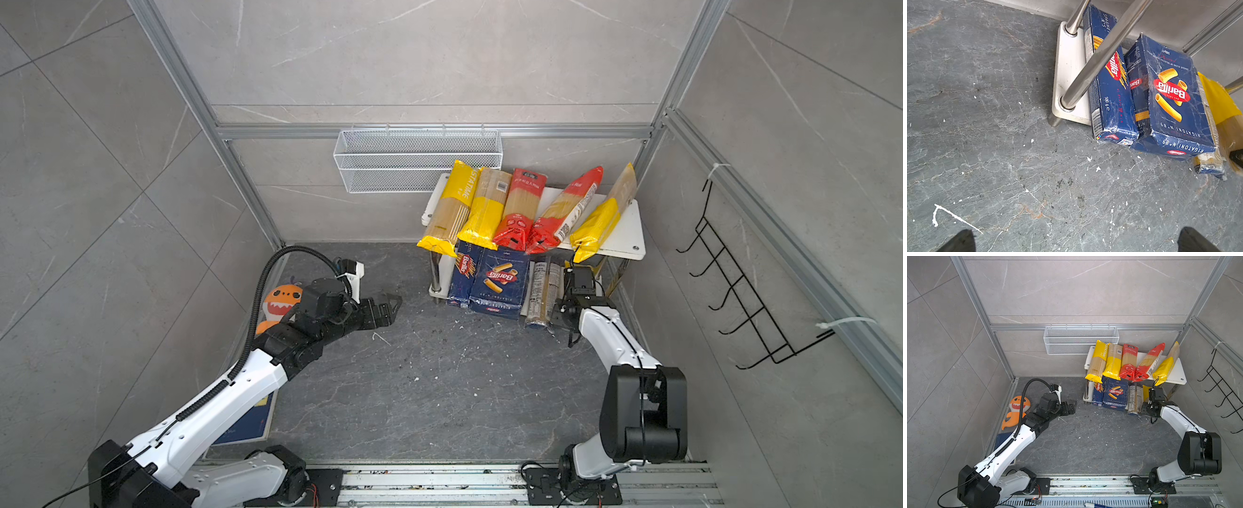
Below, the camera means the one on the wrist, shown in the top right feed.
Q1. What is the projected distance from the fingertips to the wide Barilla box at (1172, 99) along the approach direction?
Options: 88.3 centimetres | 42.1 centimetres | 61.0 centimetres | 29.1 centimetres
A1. 29.1 centimetres

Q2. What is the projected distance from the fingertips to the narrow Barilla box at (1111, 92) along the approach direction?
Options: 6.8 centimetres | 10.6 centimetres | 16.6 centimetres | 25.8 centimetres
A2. 25.8 centimetres

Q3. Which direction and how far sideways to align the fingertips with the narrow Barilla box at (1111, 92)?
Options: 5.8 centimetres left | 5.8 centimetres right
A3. 5.8 centimetres right

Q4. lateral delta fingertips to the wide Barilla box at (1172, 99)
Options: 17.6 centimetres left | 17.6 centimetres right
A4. 17.6 centimetres right

